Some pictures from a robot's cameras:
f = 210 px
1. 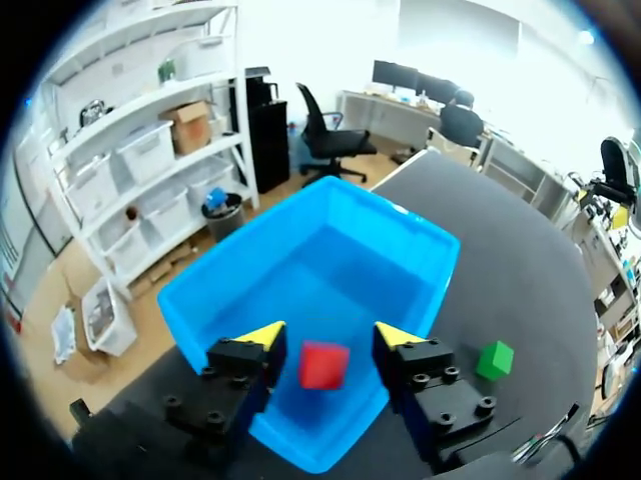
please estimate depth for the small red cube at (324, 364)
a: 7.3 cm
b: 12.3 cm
b
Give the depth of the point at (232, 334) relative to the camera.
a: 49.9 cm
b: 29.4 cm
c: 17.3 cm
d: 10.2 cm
c
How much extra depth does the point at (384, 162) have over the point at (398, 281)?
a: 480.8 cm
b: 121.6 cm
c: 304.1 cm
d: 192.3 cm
d
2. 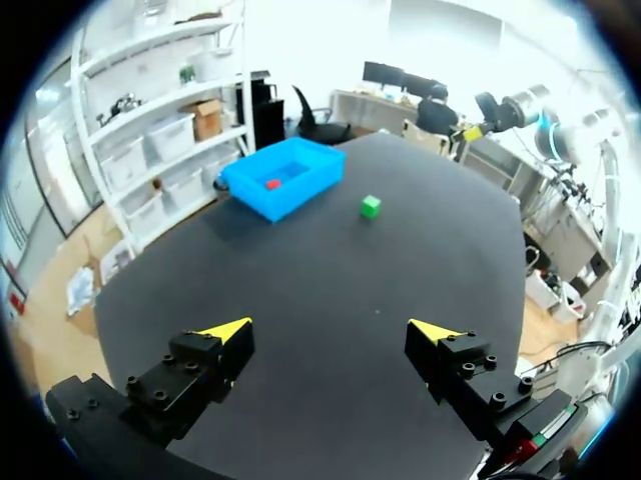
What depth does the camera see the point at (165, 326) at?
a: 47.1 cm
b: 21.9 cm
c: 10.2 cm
b
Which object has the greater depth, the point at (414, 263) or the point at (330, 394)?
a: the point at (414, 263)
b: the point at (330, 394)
a
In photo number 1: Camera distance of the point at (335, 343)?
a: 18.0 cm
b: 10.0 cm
a
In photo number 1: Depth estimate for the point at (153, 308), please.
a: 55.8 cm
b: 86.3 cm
b
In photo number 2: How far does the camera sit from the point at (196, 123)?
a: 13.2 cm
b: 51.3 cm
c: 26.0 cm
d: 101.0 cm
d
